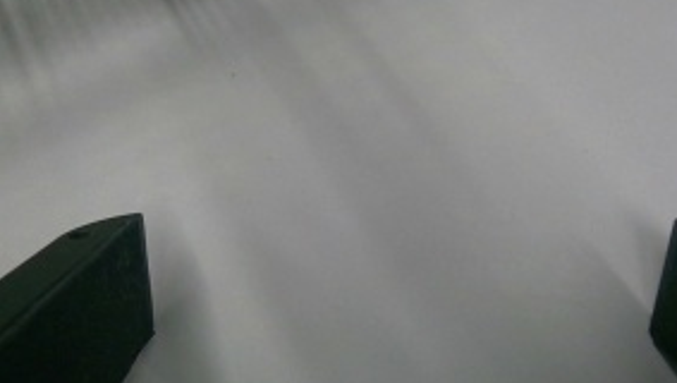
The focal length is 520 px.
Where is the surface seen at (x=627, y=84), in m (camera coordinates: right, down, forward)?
(0.069, -0.026, 0.123)

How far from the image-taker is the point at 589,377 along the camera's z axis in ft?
0.307

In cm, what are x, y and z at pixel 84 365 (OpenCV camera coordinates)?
(-3.3, 2.2, 6.7)

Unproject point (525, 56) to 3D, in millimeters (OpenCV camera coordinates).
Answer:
(46, -33, 127)

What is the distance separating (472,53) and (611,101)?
3.4 centimetres

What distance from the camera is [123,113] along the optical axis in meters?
0.122

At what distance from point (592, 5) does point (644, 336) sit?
85 mm

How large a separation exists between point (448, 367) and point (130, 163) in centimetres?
8.0

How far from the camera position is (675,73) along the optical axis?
0.124 meters

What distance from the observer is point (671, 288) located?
0.079 m

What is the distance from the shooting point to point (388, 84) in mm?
124

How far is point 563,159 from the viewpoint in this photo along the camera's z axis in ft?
0.374

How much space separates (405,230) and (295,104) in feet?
0.131

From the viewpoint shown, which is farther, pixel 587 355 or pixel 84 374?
pixel 587 355

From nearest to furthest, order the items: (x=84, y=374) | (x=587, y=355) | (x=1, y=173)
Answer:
(x=84, y=374)
(x=587, y=355)
(x=1, y=173)

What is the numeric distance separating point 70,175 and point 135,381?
0.048 metres

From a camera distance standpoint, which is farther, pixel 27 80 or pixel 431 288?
pixel 27 80

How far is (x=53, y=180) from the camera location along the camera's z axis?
11.5 cm

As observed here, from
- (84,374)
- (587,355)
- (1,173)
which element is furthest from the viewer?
(1,173)

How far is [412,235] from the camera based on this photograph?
0.107 m

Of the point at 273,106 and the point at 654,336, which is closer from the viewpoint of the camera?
the point at 654,336

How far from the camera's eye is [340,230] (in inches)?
4.24

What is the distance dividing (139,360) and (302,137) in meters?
0.056
